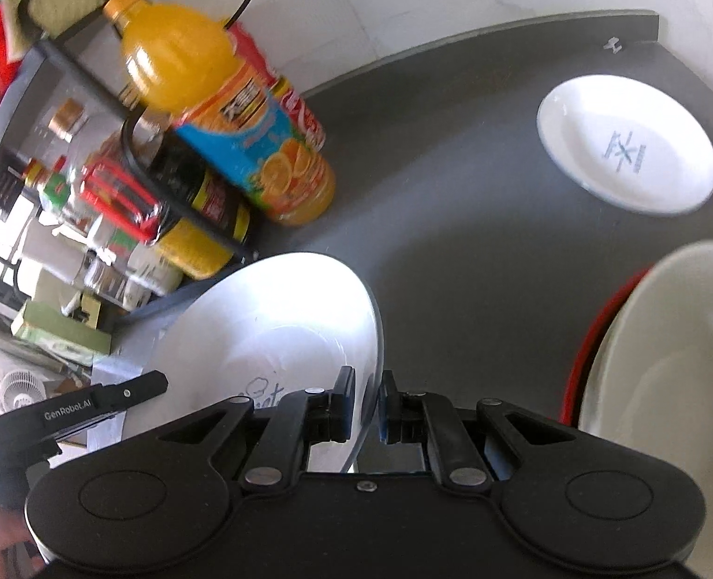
In this picture, how far from the camera is the printed plate near x=628, y=148?
1. 0.510 m 2. 0.337 m 3. 0.223 m
3.
Taking depth into account, what's the distance between the printed plate near x=628, y=148 and the spot at pixel x=119, y=102?
1. 0.766 m 2. 0.436 m
2.
Which object, the spot at pixel x=119, y=102 or the spot at pixel x=139, y=230, has more distance to the camera?
1. the spot at pixel x=119, y=102 2. the spot at pixel x=139, y=230
2.
Which is closer to the camera if you compare the spot at pixel x=316, y=571 and the spot at pixel x=247, y=23?
1. the spot at pixel x=316, y=571 2. the spot at pixel x=247, y=23
1.
Determine the distance from the spot at pixel x=147, y=378 to the spot at pixel x=139, y=230.
1. 0.066 m 2. 0.103 m 3. 0.161 m
3.
Please tell me whether the spot at pixel x=147, y=378 or the spot at pixel x=87, y=402 is farther from the camera.
1. the spot at pixel x=147, y=378 2. the spot at pixel x=87, y=402
1.
Are the camera and the spot at pixel x=410, y=341 separated by more than 0.6 m?
1. Yes 2. No
2.
